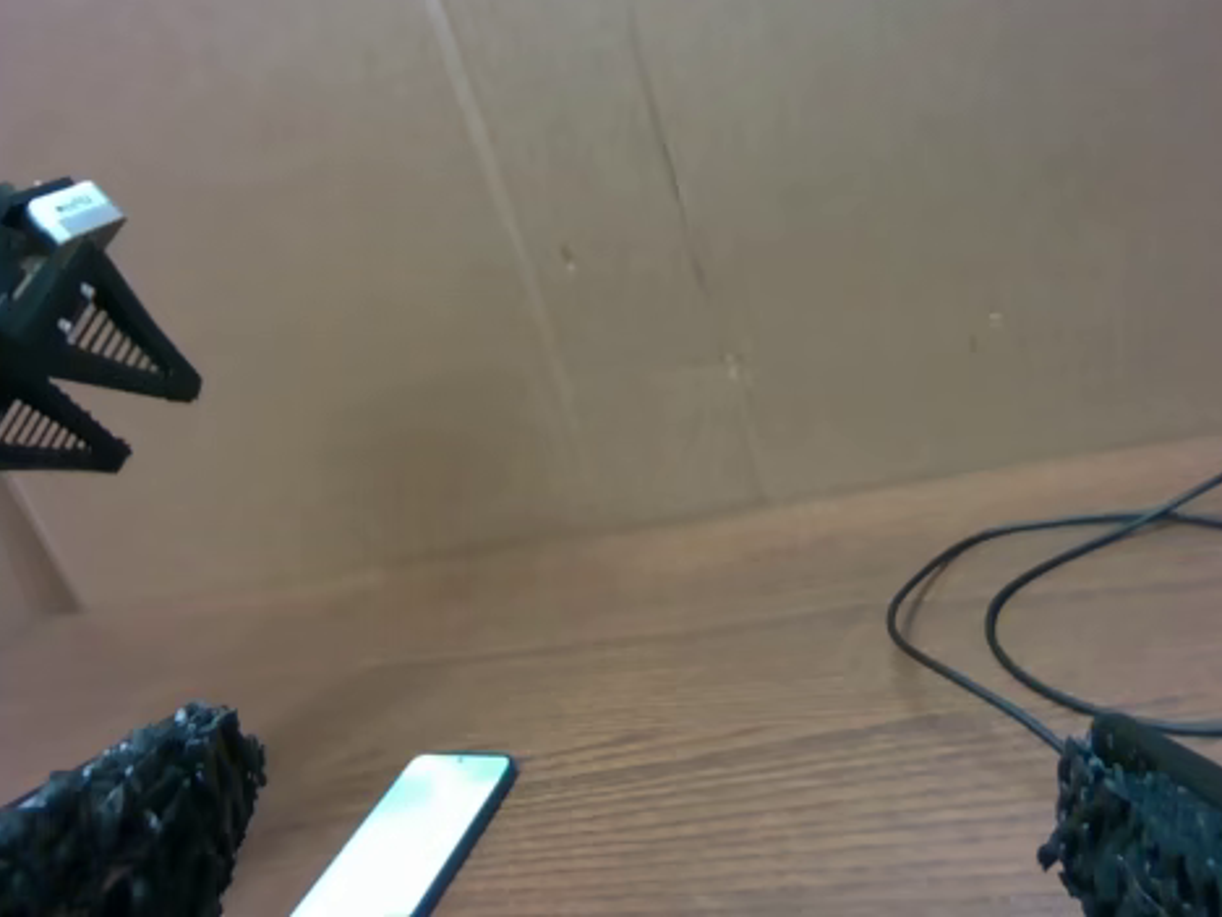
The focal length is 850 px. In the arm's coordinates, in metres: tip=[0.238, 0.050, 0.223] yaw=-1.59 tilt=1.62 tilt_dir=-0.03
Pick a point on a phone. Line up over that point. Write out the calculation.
Phone: pixel (395, 866)
Going straight down, the gripper lands: below the picture
Offset right in the picture ≈ -0.217 m
Offset up in the picture ≈ 0.237 m
Picture right, in the arm's axes = (cos(yaw), sin(yaw)) = (cos(-1.59), sin(-1.59)) = (-0.019, -1.000)
Picture up, in the arm's axes = (-sin(yaw), cos(yaw)) = (1.000, -0.019)
Move = offset right × picture right + offset up × picture up = -0.217 × (-0.019, -1.000) + 0.237 × (1.000, -0.019) = (0.241, 0.212) m
Goal = tip + move = (0.238, 0.050) + (0.241, 0.212) = (0.479, 0.262) m
Length of the move = √(0.241² + 0.212²) = 0.321 m
Lined up before moving (within 0.02 m)? 0.321 ≥ 0.02, so no
